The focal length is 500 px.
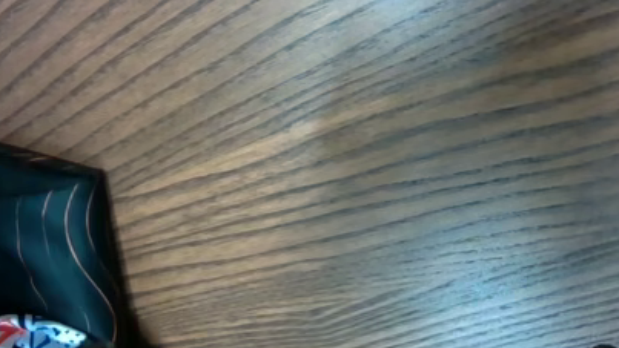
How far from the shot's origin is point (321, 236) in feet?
0.62

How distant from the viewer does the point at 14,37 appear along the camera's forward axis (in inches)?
7.84

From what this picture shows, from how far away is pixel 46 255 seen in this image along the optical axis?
0.23 metres

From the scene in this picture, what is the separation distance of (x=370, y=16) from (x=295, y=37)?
0.085 ft

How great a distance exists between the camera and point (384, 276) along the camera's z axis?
0.616 feet

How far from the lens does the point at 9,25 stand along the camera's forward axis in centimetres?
19.7

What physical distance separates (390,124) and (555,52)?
0.178 ft

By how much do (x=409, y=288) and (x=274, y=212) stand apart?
5.9 cm

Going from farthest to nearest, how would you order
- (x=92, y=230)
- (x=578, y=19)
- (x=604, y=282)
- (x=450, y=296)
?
(x=92, y=230) > (x=450, y=296) > (x=604, y=282) > (x=578, y=19)

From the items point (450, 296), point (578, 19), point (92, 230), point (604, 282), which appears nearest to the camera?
point (578, 19)

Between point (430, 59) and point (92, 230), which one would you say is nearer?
point (430, 59)

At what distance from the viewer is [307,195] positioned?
18.5cm

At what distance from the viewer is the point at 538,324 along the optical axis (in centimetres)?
17.5

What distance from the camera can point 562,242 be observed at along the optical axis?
0.16 meters

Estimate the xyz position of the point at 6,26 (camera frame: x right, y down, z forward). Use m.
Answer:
(-0.114, -0.056, 0.198)

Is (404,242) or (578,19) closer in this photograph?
(578,19)

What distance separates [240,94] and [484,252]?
0.10 meters

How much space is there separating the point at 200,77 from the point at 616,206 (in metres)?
0.15

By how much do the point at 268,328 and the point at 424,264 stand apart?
78 millimetres

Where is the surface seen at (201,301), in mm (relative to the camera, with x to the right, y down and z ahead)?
(-47, 56, 222)

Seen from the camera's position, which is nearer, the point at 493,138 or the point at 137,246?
the point at 493,138

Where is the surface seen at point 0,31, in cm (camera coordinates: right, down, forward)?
(-11.7, -5.4, 20.0)

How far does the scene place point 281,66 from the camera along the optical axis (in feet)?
0.56
